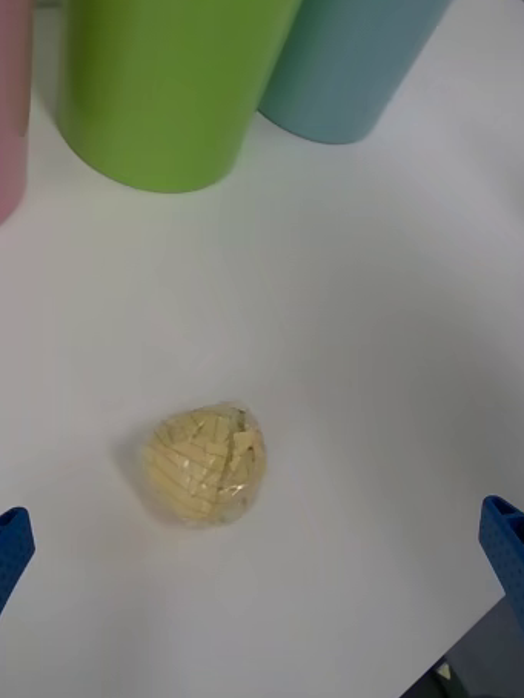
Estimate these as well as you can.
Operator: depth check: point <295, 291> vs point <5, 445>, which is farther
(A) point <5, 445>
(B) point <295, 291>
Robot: B
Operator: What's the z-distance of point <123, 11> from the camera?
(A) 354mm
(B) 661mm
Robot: A
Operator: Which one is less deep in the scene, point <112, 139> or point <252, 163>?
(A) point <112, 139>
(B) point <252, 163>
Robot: A
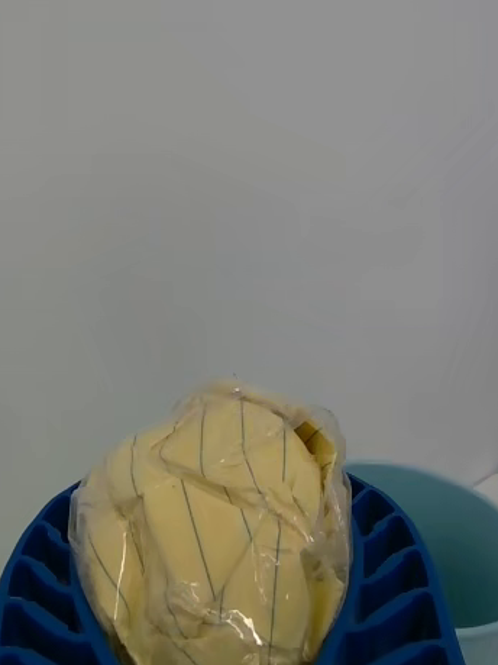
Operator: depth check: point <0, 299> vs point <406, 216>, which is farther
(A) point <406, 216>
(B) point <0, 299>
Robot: A
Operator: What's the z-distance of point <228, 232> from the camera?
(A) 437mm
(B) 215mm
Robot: A
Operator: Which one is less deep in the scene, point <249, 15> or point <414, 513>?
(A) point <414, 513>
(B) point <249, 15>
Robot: B
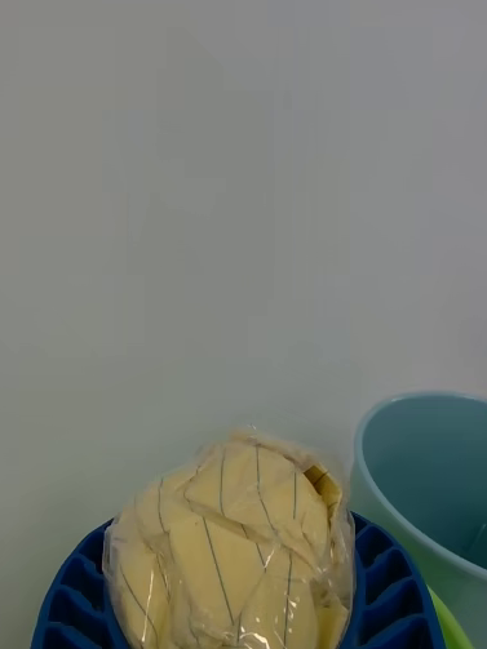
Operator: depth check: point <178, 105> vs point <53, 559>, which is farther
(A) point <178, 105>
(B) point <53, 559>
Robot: B
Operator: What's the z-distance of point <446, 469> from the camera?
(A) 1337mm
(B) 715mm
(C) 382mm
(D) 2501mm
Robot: C
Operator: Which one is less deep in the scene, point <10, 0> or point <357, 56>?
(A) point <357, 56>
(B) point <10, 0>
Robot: B
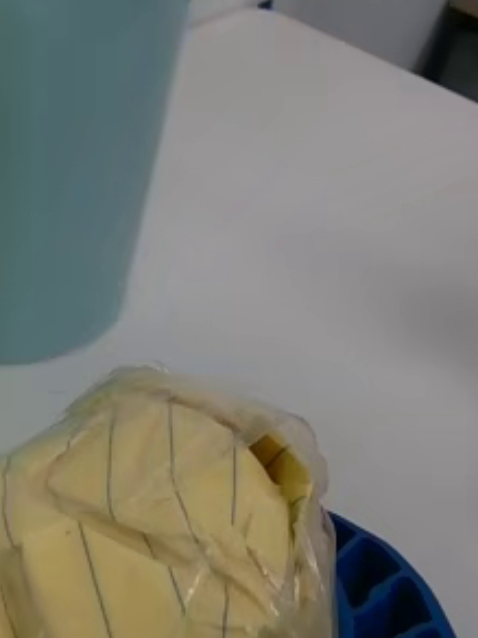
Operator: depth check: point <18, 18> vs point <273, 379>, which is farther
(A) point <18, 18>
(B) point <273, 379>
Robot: B
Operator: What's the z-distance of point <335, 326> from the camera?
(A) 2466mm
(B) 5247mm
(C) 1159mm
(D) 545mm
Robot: D
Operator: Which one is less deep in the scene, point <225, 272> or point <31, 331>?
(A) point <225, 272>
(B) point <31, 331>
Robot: B
